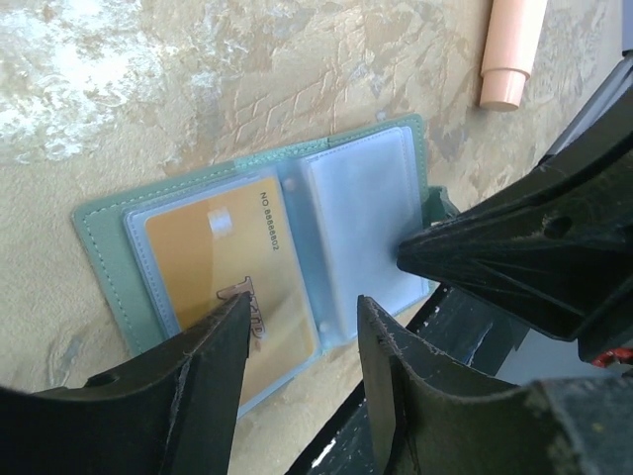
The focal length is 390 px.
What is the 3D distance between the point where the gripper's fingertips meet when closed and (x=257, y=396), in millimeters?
51

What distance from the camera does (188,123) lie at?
138 millimetres

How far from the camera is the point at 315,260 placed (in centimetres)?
17.4

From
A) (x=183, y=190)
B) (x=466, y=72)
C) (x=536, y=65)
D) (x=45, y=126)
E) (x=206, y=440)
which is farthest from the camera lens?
(x=536, y=65)

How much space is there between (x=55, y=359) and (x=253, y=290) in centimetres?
6.9

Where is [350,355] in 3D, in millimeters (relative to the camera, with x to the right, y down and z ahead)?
(15, 64, 213)

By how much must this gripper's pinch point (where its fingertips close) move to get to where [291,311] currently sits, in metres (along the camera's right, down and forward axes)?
(-0.006, 0.007, 0.022)

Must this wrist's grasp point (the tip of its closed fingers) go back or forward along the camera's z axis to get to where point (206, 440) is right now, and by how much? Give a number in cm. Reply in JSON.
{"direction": "back", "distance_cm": 5.9}

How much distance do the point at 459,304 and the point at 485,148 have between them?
0.114 meters

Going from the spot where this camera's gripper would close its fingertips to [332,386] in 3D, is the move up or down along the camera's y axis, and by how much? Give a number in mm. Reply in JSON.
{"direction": "down", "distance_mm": 54}

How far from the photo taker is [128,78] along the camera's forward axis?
12.4cm

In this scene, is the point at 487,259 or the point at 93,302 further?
the point at 487,259

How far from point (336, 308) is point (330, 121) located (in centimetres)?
8.8

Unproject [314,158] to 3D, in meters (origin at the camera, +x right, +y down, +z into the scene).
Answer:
(-0.004, -0.034, 0.162)

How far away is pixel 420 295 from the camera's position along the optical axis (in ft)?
0.702

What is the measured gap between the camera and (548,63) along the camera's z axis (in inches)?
13.10

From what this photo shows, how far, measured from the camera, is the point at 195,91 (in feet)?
0.453

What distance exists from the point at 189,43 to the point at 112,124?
0.131 feet

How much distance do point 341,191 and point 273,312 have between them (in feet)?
0.197

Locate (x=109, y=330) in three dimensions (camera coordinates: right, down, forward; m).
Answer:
(-0.073, 0.030, 0.130)

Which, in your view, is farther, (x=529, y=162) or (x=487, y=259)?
(x=529, y=162)

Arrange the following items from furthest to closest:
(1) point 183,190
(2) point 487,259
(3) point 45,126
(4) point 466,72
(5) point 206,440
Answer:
(4) point 466,72 > (2) point 487,259 > (1) point 183,190 > (3) point 45,126 > (5) point 206,440

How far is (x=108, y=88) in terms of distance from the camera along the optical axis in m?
0.120

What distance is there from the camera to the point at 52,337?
0.391ft

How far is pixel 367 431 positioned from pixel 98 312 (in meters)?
0.168

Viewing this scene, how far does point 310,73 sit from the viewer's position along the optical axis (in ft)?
0.557
